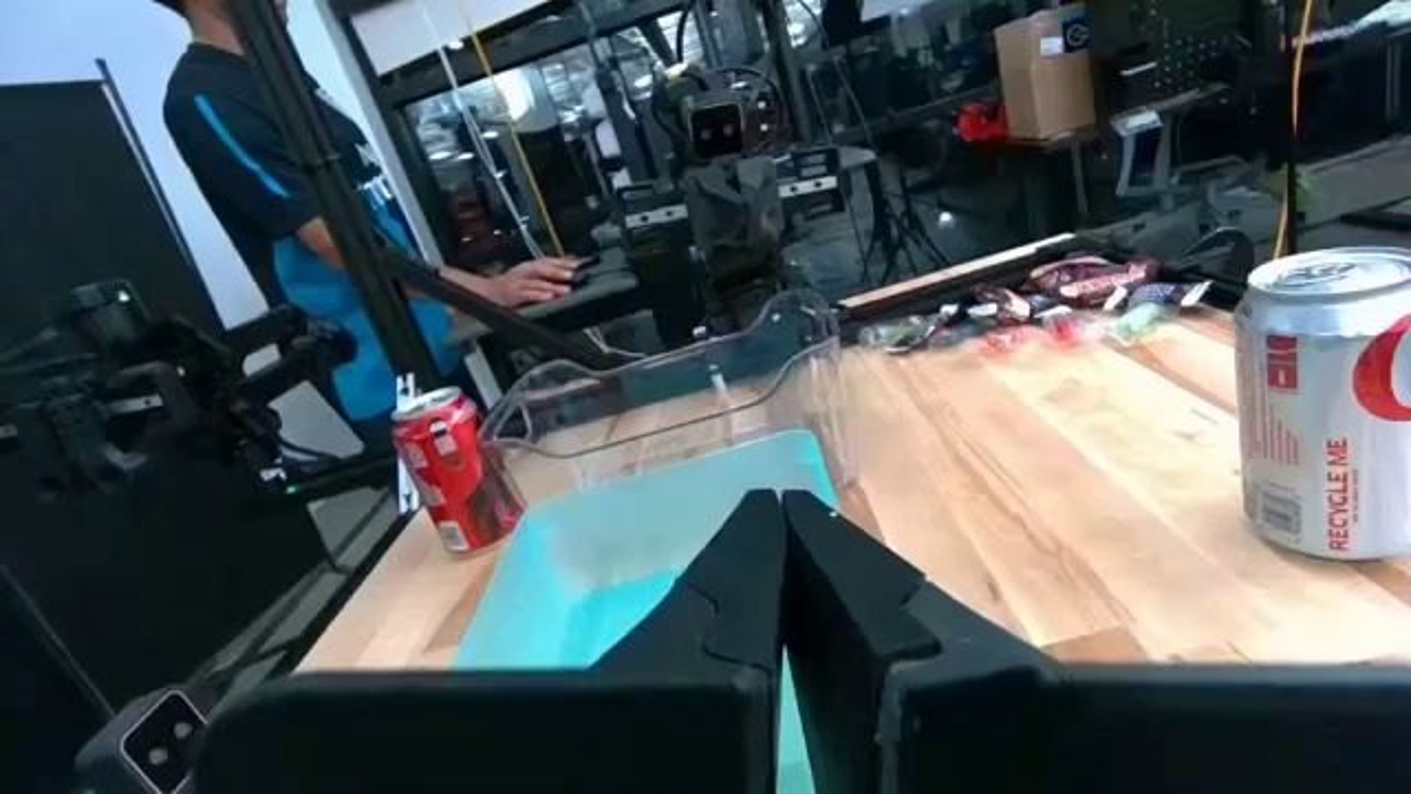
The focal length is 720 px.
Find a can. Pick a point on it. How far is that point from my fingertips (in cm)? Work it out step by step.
Where the fingertips would meet: at (790, 519), depth ≈ 10.9 cm
Can: at (1326, 307), depth ≈ 26.8 cm
Ahead = object depth − fingertip depth = 26.8 − 10.9 = 15.9 cm
Right of the fingertips ≈ 21.9 cm
Down from the fingertips ≈ -5.2 cm
Straight-line distance = √(ahead² + right² + down²) = √(15.9² + 21.9² + (-5.2)²) = 27.6 cm
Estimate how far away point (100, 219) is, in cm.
187.2
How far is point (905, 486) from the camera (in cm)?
46.9
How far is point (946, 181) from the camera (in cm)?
312.3
